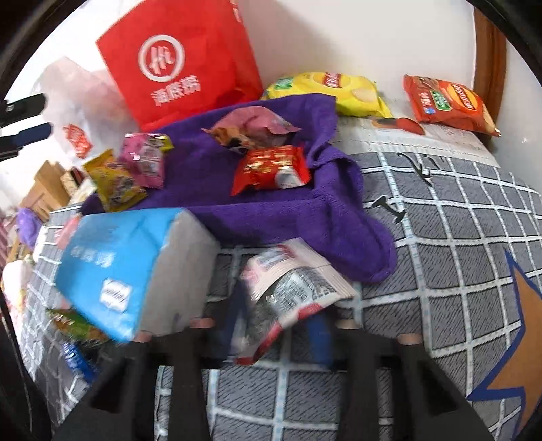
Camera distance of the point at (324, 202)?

11.6 centimeters

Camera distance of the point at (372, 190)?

15.9 centimeters

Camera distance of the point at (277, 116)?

20.2 centimeters

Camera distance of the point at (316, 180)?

13.6 centimeters

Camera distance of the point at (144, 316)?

8.0 centimeters

